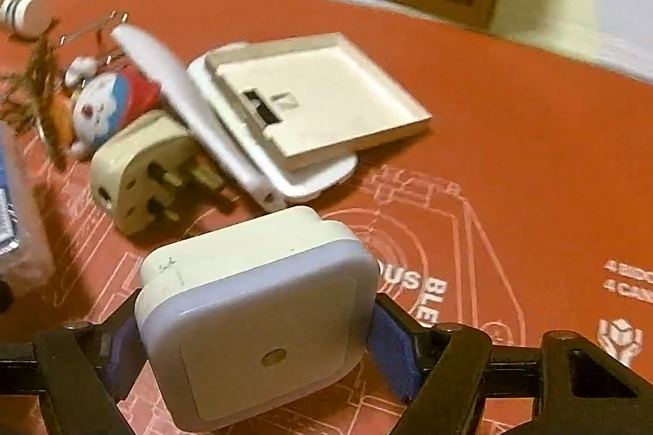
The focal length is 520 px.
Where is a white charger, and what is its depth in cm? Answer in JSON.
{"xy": [253, 316], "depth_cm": 10.4}
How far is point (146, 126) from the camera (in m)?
0.226
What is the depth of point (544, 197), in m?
0.228
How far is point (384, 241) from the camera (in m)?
0.224
